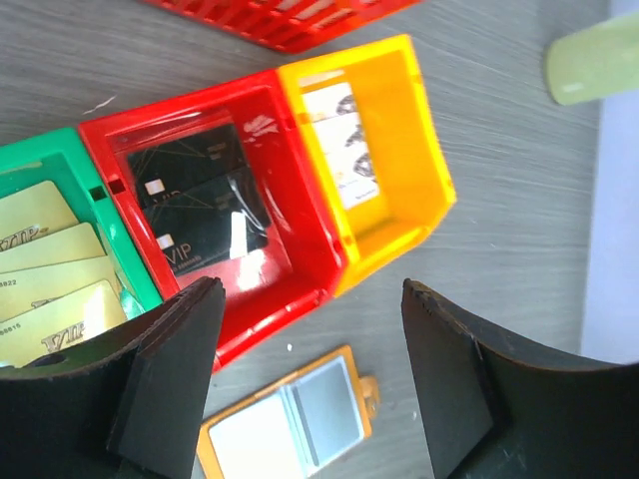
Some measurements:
**If the black card seen at (207, 225) is nudged a bit to the right in the camera view, does the horizontal gap between it and the pale credit card seen at (74, 243) shrink?
A. no
B. yes**
A

**Does the black card seen at (207, 225) lie within pixel columns 0 to width / 2?
A. no
B. yes**
B

